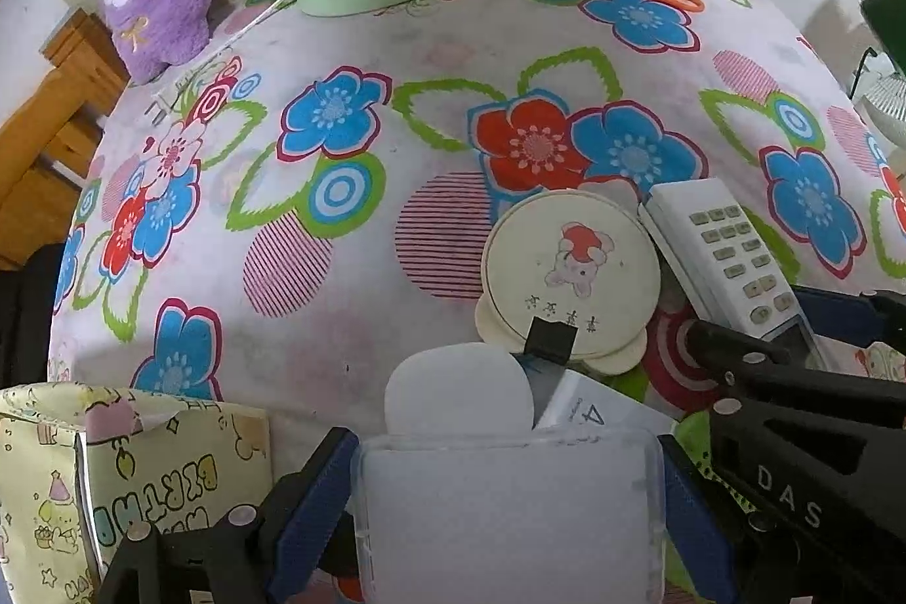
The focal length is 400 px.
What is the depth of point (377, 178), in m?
0.19
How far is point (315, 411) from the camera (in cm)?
16.0
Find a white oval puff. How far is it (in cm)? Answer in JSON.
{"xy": [458, 391], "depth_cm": 14.3}
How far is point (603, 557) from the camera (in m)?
0.09
